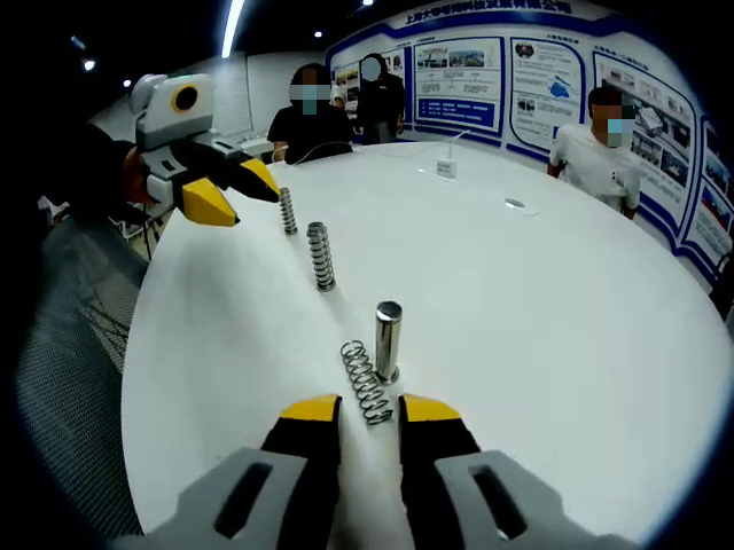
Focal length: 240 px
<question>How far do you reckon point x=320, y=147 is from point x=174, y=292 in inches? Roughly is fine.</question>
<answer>Point x=320, y=147 and point x=174, y=292 sit about 25 inches from each other.</answer>
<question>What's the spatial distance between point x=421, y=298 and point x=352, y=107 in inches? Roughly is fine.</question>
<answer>The actual distance between point x=421, y=298 and point x=352, y=107 is close to 165 inches.</answer>
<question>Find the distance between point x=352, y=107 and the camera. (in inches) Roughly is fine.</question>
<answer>In camera coordinates, point x=352, y=107 has a depth of 126 inches.</answer>
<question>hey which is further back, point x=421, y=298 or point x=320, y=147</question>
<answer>Depth comparison of point x=421, y=298 and point x=320, y=147: the farther is point x=320, y=147.</answer>
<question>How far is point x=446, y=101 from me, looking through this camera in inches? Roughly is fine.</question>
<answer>The depth at point x=446, y=101 is 75 inches.</answer>
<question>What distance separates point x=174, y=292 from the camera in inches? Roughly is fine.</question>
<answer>In this image, the depth of point x=174, y=292 is roughly 8 inches.</answer>
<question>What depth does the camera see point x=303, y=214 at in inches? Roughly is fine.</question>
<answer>The camera is separated from point x=303, y=214 by 13 inches.</answer>
